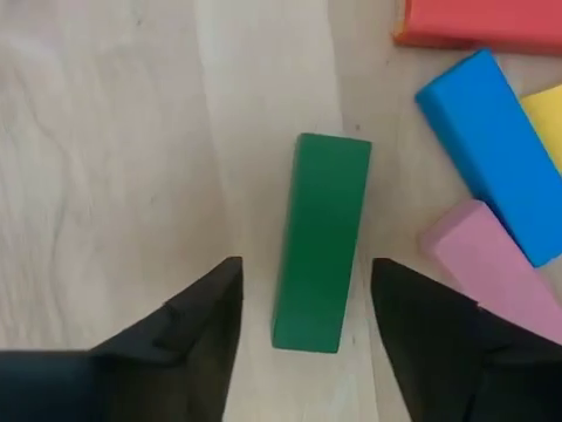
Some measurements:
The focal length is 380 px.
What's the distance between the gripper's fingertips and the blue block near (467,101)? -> 8cm
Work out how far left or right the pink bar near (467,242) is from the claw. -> 6cm right
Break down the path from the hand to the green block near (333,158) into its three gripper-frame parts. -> 1cm right, 3cm up, 2cm forward
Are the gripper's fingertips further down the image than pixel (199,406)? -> no
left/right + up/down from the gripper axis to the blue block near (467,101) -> 5cm right, 5cm up
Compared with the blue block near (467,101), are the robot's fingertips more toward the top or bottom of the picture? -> bottom
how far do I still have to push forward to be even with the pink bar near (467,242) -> 2cm
